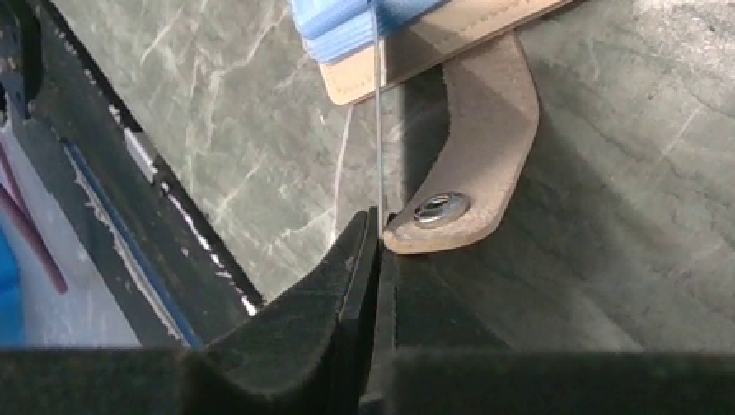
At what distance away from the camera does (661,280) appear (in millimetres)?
132

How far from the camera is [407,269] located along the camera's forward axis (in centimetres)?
11.0

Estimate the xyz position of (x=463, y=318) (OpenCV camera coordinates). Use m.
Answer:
(0.012, 0.014, 0.090)

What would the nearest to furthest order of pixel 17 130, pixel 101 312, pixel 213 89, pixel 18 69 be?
pixel 213 89 → pixel 18 69 → pixel 101 312 → pixel 17 130

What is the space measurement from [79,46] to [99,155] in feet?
0.178

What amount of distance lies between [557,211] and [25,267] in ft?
1.738

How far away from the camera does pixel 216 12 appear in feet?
0.761

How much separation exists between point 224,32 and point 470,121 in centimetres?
11.4

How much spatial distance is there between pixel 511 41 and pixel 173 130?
0.182 metres

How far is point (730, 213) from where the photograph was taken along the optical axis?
0.383 feet

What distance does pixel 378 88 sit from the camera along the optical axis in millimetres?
158

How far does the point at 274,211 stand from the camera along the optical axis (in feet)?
0.790

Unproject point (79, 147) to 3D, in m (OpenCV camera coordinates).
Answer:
(-0.150, -0.032, 0.382)

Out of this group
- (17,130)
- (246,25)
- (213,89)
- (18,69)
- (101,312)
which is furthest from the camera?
(17,130)

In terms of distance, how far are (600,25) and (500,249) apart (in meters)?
0.058

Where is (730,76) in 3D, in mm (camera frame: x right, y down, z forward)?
(58, -21, 109)

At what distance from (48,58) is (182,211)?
0.488 feet

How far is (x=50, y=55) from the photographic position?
380 millimetres

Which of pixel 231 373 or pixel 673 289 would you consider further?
pixel 673 289

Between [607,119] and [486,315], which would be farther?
[486,315]

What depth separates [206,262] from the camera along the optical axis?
0.297 meters

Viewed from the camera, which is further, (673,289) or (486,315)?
(486,315)

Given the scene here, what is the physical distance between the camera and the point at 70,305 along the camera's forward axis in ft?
1.593
